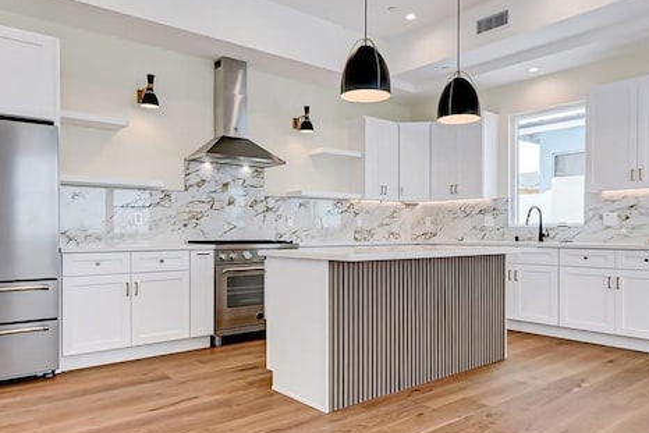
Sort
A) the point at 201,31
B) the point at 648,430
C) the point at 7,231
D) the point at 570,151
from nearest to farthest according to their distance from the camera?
the point at 648,430, the point at 7,231, the point at 201,31, the point at 570,151

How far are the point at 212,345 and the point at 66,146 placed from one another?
7.30ft

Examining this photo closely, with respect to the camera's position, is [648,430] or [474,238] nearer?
[648,430]

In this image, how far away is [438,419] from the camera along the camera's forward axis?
279 centimetres

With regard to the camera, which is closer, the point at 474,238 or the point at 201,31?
the point at 201,31

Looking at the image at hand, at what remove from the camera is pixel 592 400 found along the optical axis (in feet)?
10.4

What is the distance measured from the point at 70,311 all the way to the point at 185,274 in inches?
39.2

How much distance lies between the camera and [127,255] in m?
4.10

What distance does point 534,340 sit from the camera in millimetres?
4986

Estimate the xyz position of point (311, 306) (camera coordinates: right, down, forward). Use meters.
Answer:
(-0.08, 0.56, 3.04)

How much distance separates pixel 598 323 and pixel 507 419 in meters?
2.48

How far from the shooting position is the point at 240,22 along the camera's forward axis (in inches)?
188

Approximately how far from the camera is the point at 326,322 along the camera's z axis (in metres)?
2.92

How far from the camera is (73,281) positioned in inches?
150

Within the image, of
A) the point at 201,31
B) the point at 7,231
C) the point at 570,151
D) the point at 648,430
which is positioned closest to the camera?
the point at 648,430

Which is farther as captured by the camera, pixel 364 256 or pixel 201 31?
pixel 201 31

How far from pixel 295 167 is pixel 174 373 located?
2958 millimetres

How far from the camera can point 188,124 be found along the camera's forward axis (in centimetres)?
514

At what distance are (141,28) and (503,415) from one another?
4.16 meters

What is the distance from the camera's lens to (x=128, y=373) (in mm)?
3761

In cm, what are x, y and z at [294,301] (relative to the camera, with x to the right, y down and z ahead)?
(-20, 55, 320)

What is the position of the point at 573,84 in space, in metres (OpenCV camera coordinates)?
(2.75, -1.46, 5.55)

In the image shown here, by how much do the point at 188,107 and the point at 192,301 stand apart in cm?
201
